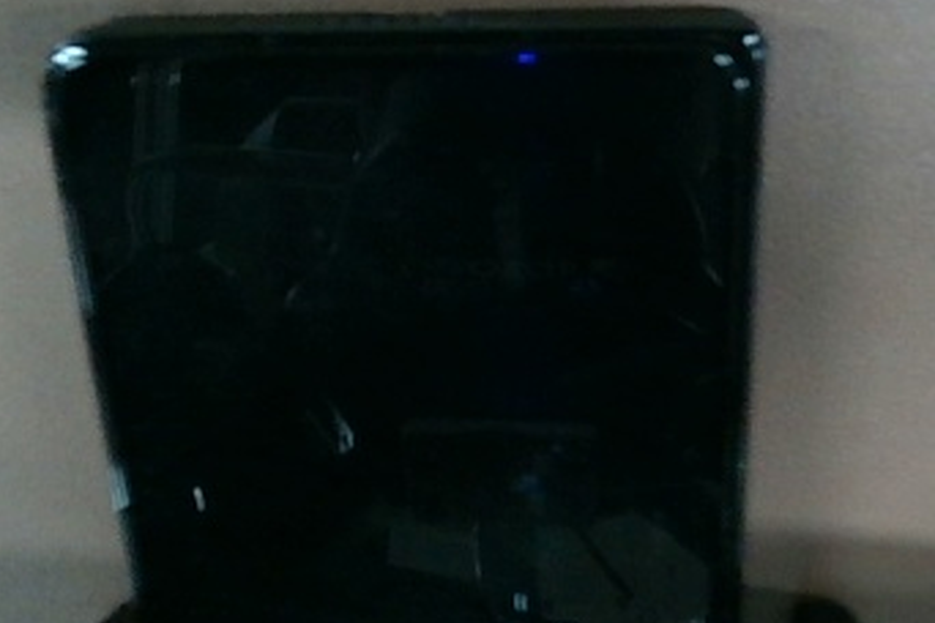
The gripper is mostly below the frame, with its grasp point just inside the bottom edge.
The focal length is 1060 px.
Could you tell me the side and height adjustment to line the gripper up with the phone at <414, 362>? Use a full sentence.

In the plane at right angles to the fingers, the tool must move to align with the phone at <414, 362> by 0.2 inches to the left and 2.0 inches up.

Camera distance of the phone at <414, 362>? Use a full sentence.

Relative to the camera, the phone at <414, 362> sits at a depth of 4.4 inches.

